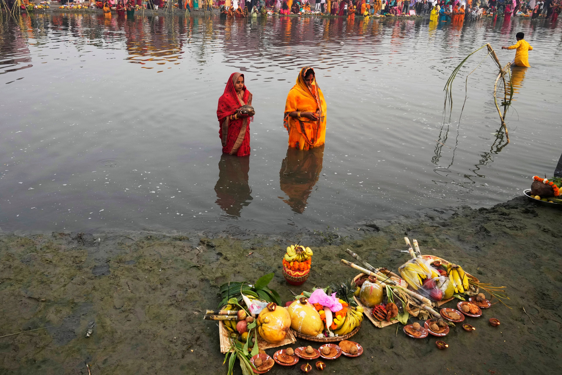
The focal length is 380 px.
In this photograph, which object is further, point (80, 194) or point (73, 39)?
point (73, 39)

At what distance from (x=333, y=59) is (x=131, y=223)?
14268 millimetres

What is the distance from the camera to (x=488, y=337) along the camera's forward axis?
3.28m

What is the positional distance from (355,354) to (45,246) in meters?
3.76

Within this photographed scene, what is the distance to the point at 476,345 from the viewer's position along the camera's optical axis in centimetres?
320

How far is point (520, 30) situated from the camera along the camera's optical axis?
1196 inches

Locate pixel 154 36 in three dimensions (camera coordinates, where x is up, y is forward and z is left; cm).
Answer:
(862, 2188, 727)

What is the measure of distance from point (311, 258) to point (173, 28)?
25982mm

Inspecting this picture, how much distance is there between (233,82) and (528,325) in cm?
516

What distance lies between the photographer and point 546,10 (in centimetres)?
4009

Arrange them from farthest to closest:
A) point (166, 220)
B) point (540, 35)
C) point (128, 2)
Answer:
point (128, 2), point (540, 35), point (166, 220)

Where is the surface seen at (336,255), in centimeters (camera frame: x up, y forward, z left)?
(-79, 448, -65)

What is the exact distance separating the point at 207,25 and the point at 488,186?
27.4m

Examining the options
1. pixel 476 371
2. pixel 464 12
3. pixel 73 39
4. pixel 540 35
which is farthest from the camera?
pixel 464 12

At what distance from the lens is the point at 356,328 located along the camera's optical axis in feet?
10.8

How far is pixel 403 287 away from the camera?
3.61 m

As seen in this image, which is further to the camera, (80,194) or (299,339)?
(80,194)

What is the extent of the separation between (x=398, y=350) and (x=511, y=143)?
263 inches

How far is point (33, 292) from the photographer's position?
3723mm

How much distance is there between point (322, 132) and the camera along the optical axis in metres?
7.46

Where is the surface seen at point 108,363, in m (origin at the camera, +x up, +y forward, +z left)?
(-1.39, 3.01, 1.36)

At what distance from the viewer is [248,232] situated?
5047mm

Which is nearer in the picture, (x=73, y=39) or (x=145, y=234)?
(x=145, y=234)
